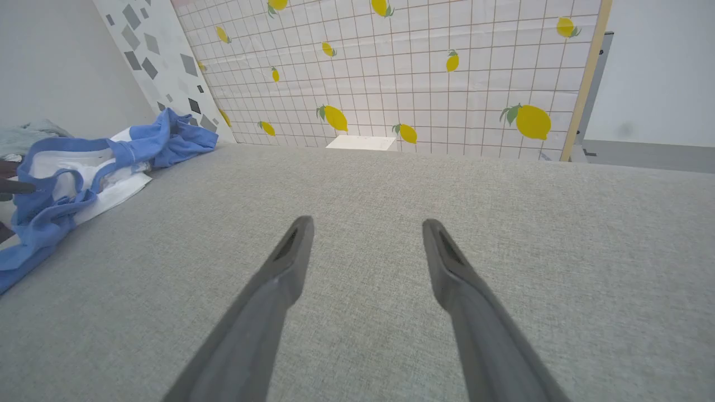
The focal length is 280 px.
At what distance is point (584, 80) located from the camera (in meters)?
0.591

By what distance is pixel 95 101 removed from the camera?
1.436 m

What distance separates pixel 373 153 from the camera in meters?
0.354

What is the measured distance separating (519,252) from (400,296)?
8.7 centimetres

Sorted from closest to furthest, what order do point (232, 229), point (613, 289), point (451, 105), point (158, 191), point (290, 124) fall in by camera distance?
point (613, 289), point (232, 229), point (158, 191), point (451, 105), point (290, 124)

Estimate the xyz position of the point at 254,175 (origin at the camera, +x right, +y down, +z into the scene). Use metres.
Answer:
(-0.130, -0.031, 0.348)

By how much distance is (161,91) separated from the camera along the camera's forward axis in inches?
50.81

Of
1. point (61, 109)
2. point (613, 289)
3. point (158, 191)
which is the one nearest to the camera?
point (613, 289)

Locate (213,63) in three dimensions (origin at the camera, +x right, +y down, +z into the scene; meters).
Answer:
(-0.557, -0.532, 1.052)

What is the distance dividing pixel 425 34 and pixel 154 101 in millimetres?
1381

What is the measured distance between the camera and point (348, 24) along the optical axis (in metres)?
0.749

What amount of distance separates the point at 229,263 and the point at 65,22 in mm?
1812

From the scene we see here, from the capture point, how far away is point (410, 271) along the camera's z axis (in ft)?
0.609

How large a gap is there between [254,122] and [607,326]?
122.7 cm

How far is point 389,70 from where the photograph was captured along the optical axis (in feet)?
2.549

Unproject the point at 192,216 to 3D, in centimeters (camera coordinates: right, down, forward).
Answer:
(-17.5, 1.7, 29.0)

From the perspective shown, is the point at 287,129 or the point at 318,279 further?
the point at 287,129

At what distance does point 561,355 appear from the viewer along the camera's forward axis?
12.8 centimetres

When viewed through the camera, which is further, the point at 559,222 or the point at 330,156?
the point at 330,156

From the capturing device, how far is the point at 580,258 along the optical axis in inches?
6.75

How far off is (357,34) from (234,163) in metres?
0.570

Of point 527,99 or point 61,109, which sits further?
point 61,109

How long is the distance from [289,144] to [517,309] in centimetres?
110.3
